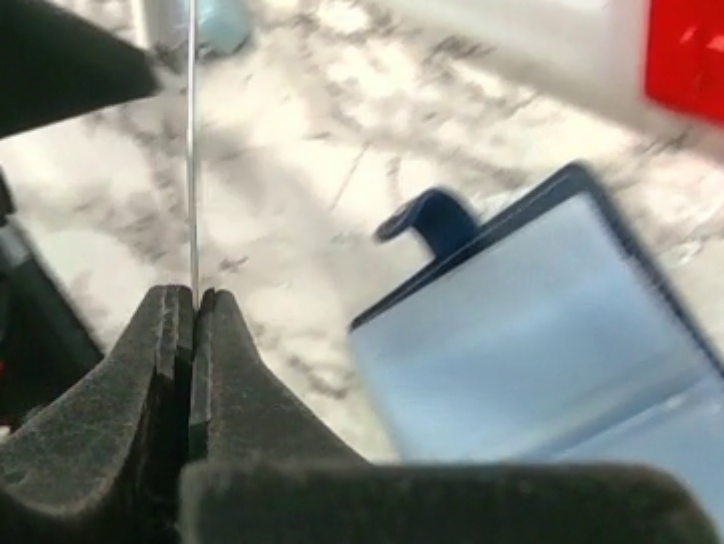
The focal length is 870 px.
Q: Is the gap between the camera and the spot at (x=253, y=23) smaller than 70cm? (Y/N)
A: Y
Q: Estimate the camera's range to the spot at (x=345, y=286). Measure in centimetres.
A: 34.0
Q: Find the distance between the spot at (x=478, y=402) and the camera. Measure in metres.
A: 0.282
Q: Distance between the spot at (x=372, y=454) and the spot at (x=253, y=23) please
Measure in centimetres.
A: 20.7
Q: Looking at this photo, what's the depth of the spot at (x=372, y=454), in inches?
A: 12.5
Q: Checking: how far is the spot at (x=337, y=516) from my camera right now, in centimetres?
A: 3.3
